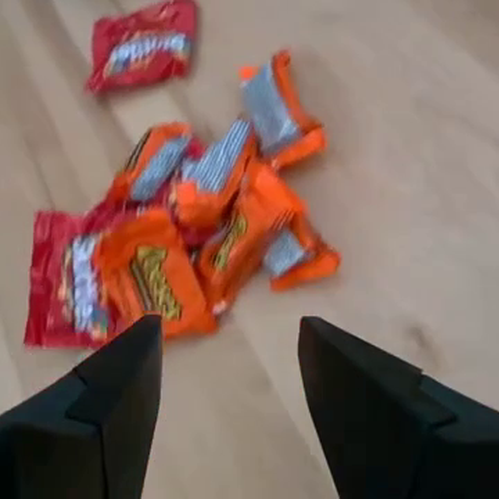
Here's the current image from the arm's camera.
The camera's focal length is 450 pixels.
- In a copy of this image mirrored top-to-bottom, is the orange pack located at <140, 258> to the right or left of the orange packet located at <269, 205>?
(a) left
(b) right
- a
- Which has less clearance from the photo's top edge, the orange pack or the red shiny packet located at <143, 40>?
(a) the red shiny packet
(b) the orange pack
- a
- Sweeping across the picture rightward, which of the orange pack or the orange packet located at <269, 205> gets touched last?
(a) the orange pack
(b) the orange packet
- b
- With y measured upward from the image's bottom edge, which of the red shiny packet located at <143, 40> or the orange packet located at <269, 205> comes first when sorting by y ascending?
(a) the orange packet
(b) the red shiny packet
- a
